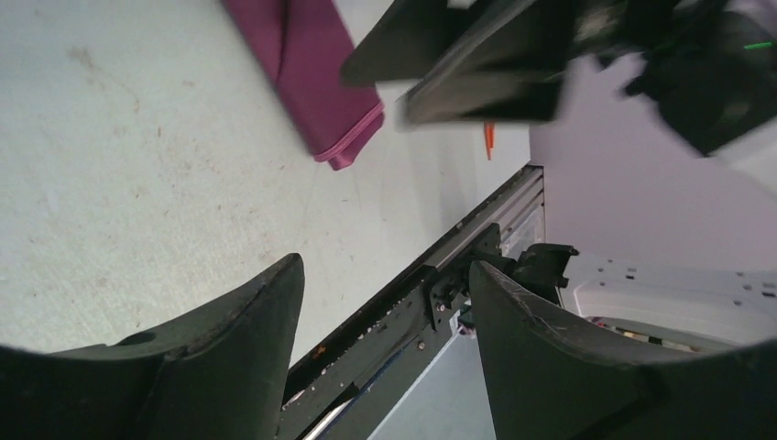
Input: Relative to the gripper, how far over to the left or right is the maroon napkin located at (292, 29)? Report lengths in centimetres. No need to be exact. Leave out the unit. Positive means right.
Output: -7
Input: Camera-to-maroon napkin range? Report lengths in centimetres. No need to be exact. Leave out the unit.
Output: 29
